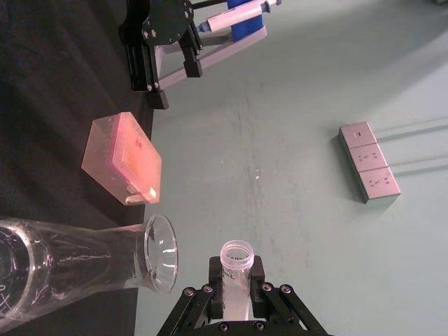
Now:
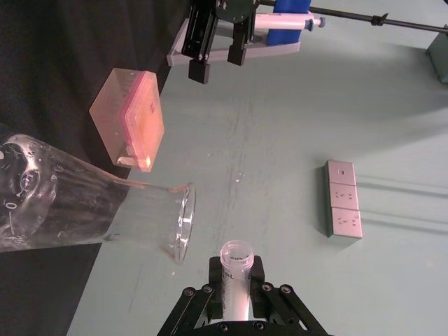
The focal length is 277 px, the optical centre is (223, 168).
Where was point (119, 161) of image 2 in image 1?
[127, 201]
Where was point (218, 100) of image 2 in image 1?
[215, 107]
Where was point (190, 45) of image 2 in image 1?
[138, 80]
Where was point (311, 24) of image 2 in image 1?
[267, 6]
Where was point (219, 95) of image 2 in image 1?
[214, 102]
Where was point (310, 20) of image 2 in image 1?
[265, 2]
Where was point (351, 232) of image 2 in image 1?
[387, 190]
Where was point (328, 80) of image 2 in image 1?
[316, 47]
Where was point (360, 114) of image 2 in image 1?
[359, 69]
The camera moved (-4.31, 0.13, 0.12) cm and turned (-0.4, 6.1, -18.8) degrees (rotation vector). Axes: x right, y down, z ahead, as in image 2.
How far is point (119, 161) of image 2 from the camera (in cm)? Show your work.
Same point in image 1: (127, 201)
Lens distortion: small
With the camera's turn undone = (127, 201) rotated by (0.4, -6.1, 18.8) degrees = (88, 161)
Shift in x = 88 - 119 = -31 px
Pixels from centre = 88 - 223 = -135 px
Depth = (focal length * move right - pixels from centre * move ahead) / shift = (277 * (-4.31) - (-135) * 0.12) / (-31) = (-1193.87 - (-16.2)) / (-31) = -1177.67 / (-31) = 38.0 cm
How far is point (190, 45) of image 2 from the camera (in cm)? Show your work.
Same point in image 1: (138, 80)
Lens distortion: small
With the camera's turn undone = (138, 80) rotated by (0.4, -6.1, 18.8) degrees = (140, 46)
Shift in x = 140 - 190 = -50 px
Pixels from centre = 140 - 223 = -83 px
Depth = (focal length * move right - pixels from centre * move ahead) / shift = (277 * (-4.31) - (-83) * 0.12) / (-50) = (-1193.87 - (-9.96)) / (-50) = -1183.91 / (-50) = 23.7 cm
